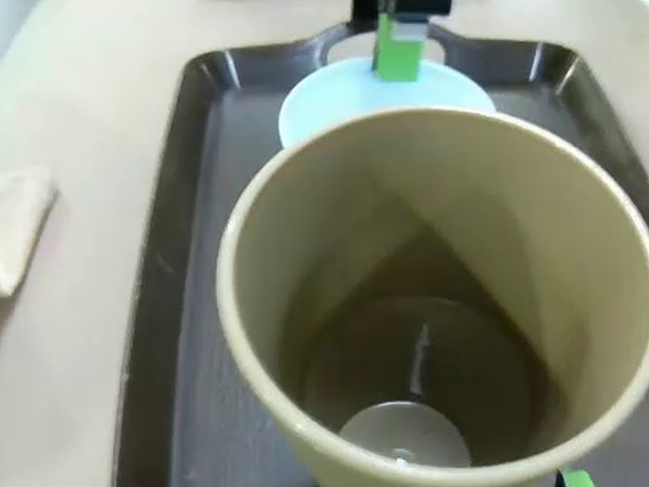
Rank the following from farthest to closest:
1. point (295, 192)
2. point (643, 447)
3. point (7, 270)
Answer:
point (7, 270) → point (643, 447) → point (295, 192)

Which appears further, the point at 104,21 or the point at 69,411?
the point at 104,21

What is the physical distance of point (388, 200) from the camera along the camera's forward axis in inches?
6.08

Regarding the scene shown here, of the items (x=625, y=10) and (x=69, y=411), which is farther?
(x=625, y=10)

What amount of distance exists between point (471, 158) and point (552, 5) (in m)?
0.440

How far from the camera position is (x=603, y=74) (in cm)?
42.0

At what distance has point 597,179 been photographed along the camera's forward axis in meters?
0.117

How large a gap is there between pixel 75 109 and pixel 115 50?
0.079 m

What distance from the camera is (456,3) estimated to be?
482mm

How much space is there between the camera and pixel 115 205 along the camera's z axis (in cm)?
34.7

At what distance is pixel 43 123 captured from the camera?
15.97 inches

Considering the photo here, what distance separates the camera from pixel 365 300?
0.195 meters

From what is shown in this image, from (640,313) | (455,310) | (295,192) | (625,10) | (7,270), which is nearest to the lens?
(640,313)

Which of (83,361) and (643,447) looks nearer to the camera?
(643,447)

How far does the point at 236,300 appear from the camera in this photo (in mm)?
105

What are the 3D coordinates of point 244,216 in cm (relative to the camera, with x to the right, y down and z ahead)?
(-1.6, -0.6, 11.6)

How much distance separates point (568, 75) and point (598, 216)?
31.4cm

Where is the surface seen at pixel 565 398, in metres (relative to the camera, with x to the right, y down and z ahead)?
(0.066, 0.042, 0.145)

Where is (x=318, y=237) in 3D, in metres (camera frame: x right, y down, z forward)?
(-0.002, -0.002, 0.150)

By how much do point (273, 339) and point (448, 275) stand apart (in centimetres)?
7.1

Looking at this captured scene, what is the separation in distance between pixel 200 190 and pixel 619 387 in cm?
28.7

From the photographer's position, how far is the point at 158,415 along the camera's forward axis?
0.826 feet

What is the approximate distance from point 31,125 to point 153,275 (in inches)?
8.47
